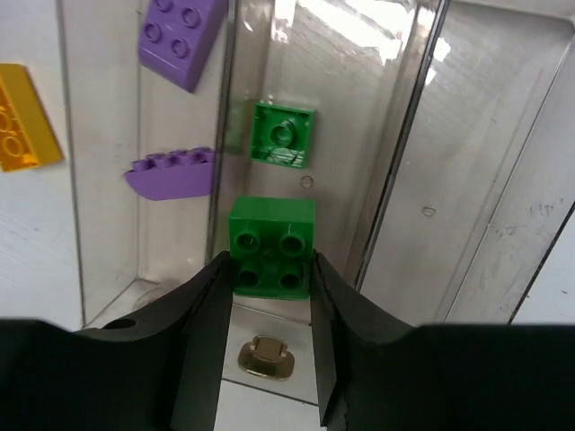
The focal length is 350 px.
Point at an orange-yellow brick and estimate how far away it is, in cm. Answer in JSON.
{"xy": [29, 144], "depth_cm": 22.2}
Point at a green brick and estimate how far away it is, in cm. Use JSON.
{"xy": [272, 229], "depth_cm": 13.7}
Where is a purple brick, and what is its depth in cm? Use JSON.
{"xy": [181, 29], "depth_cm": 18.0}
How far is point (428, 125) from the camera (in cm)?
20.0
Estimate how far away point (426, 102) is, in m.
0.195
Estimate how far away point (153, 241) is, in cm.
26.3
